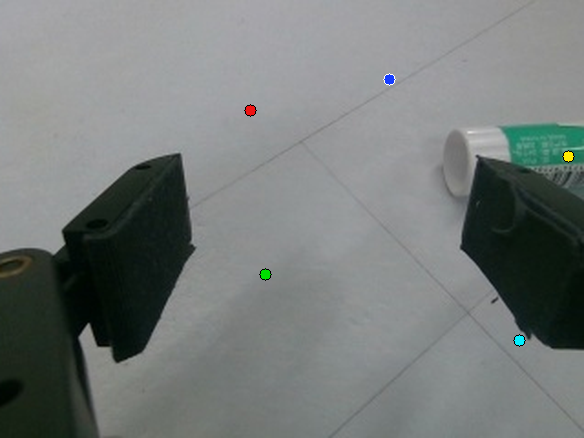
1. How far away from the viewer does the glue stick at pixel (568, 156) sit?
13.3 cm
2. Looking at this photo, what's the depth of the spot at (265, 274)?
14.2 cm
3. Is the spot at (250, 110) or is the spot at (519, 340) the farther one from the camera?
the spot at (250, 110)
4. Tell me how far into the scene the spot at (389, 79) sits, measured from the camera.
18.7 cm
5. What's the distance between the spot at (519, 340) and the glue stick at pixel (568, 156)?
6.5 cm
